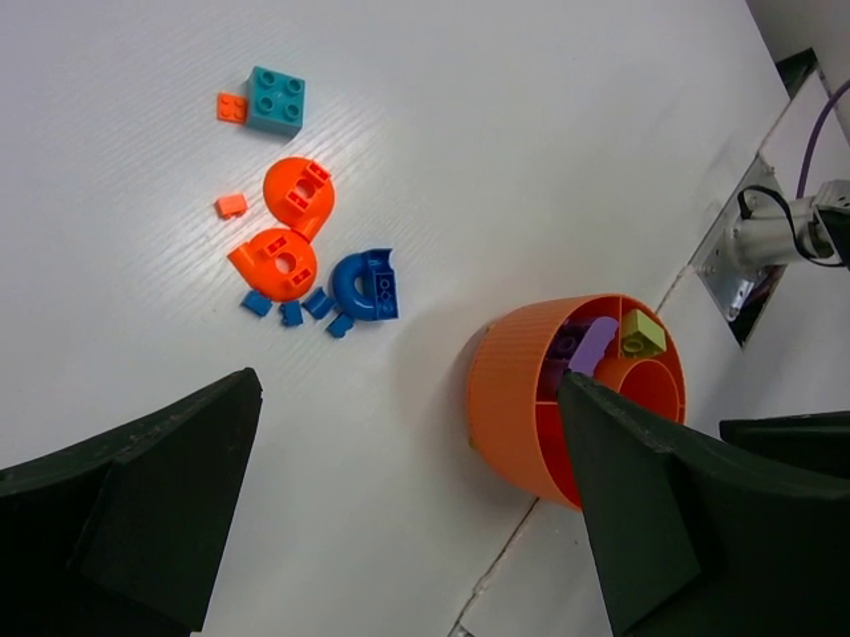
how much further forward from the fingertips to the small blue brick near (275, 93)
Answer in cm.
=> Around 22.9 cm forward.
Relative to the TCP, is the small blue brick near (275, 93) off to the right?
=> No.
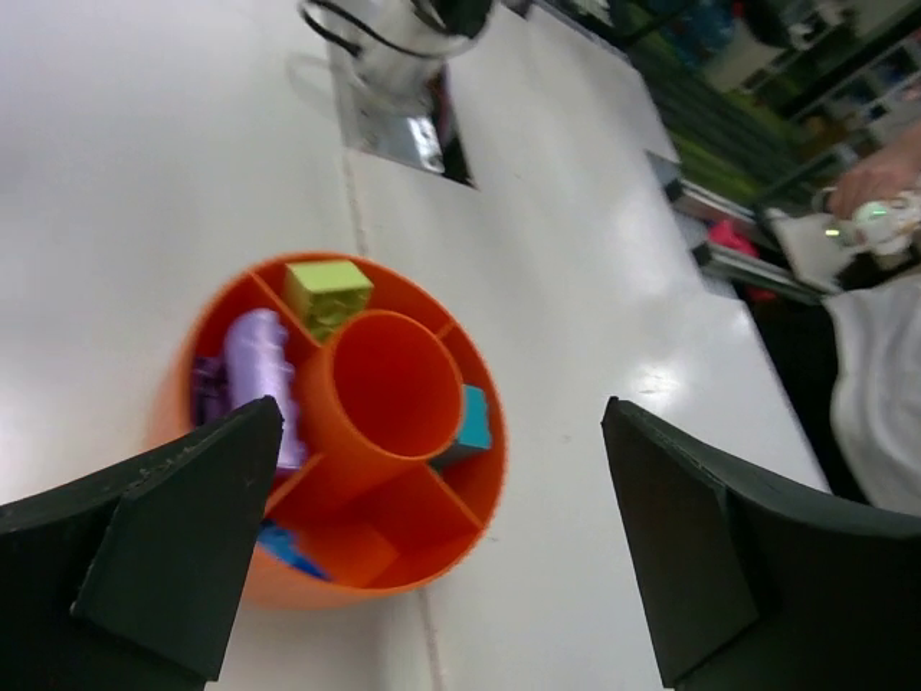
how much further forward from the fingertips to the yellow-green brick
Answer in cm.
=> Around 9.0 cm forward.
Relative to the TCP, is the yellow-green brick off to the right?
=> No.
